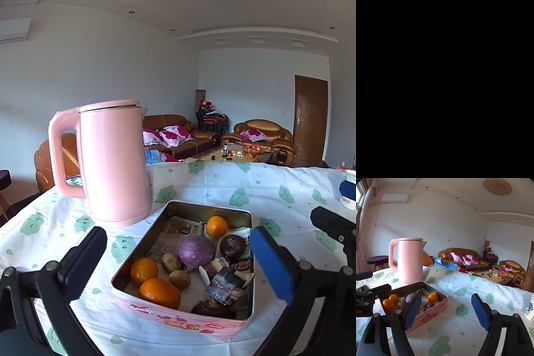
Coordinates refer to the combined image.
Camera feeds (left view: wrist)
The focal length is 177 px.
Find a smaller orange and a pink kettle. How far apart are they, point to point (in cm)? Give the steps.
Smaller orange: pixel (216, 226), depth ≈ 27.7 cm
Pink kettle: pixel (113, 168), depth ≈ 28.7 cm
Offset across the image ≈ 19.7 cm
Depth offset = 28.7 − 27.7 = 1.0 cm
Total distance = √(offset across the image² + depth offset²) = √(19.7² + 1.0²) = 19.7 cm
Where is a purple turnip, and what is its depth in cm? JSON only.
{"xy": [197, 249], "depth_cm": 21.0}
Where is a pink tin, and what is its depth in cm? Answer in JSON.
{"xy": [183, 318], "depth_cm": 12.8}
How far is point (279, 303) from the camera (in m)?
0.155
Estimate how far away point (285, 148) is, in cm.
286.2
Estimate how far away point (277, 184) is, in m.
0.436
